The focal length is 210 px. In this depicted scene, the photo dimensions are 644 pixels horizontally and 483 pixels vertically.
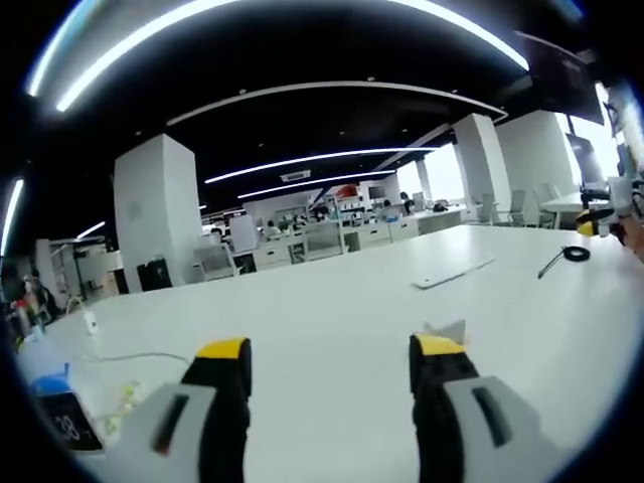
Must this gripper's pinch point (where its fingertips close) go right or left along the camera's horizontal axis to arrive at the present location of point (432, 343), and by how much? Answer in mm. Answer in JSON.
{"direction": "right", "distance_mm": 54}

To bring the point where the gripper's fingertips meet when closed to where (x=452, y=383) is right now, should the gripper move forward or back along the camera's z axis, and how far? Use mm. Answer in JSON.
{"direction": "back", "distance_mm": 71}

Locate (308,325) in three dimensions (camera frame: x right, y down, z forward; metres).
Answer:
(-0.032, 0.159, 0.375)

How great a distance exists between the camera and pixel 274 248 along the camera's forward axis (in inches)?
92.10

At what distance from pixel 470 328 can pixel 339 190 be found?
4695 millimetres

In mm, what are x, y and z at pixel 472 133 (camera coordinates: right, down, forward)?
(3123, -2275, 3262)

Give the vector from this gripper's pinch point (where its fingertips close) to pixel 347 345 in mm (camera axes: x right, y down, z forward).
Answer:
(36, 105, 161)

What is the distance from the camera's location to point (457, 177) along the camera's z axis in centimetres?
446.2

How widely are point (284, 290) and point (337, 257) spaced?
43.3 centimetres

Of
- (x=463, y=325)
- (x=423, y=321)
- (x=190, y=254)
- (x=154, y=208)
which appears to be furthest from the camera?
(x=190, y=254)

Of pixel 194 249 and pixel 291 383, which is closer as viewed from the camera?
pixel 291 383

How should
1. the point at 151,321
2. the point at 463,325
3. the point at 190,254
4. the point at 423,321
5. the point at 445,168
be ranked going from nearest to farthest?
the point at 463,325 → the point at 423,321 → the point at 151,321 → the point at 190,254 → the point at 445,168

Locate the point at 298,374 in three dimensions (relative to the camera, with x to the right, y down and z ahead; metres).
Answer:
(-0.035, 0.174, 0.234)

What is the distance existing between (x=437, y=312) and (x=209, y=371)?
1.140 ft

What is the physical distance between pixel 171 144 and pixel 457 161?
5.982m

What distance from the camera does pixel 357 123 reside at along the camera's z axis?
11.802ft

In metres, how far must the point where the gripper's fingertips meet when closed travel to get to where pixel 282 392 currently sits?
0.158

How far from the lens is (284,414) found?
6.46 inches

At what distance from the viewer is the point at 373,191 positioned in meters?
4.865

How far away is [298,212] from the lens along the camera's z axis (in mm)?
4888

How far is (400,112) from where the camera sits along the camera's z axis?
10.640 feet

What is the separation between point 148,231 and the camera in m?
2.042

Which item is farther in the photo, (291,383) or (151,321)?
(151,321)

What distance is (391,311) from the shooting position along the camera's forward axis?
36.2 cm

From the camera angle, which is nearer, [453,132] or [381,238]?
[381,238]

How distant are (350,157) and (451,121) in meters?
2.638

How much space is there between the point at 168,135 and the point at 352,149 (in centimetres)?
398.7
